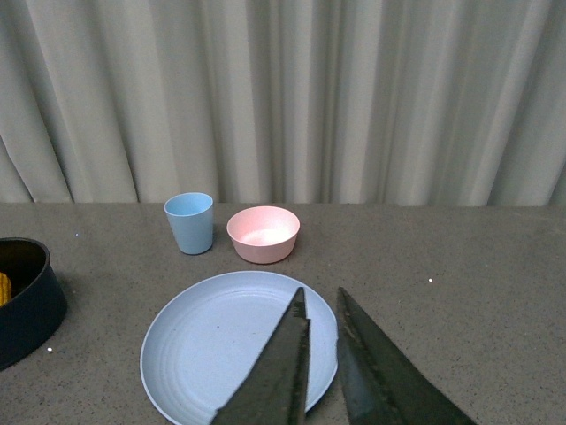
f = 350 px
the depth at pixel 294,243? Tell me briefly. The scene depth at pixel 294,243 is 0.609 m.
Estimate depth: pixel 187,181. Tell me briefly. The distance between the lens and pixel 187,181 is 0.706 m.
In the actual world, pixel 424,372 is how far from pixel 294,243? Tell me briefly. The estimated distance from pixel 294,243 to pixel 424,372 is 0.289 m.
What's the distance to pixel 441,38 from the camera position? Tell me briefly. Pixel 441,38 has a depth from the camera of 0.574 m.
Depth reading at pixel 348,287? Tell me briefly. The photo places pixel 348,287 at a depth of 0.507 m.
Could you estimate how far pixel 424,372 is from the camera? Tell me briefly. The depth of pixel 424,372 is 0.387 m.
